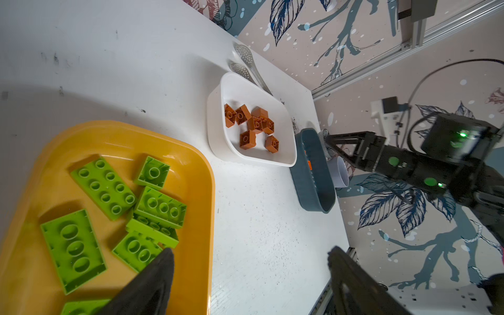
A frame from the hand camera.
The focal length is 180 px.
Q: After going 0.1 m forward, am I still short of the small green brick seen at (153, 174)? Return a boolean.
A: True
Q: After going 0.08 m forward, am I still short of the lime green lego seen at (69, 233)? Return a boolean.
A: False
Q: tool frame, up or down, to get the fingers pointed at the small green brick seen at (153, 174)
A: Down.
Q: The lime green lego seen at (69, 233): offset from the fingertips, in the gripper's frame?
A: Left: 0.174 m, down: 0.053 m, forward: 0.061 m.
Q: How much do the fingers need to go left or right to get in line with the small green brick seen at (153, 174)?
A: Left: 0.127 m.
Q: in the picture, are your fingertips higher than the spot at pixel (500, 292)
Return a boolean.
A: True.
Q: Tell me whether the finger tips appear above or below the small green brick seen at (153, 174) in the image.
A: Below.
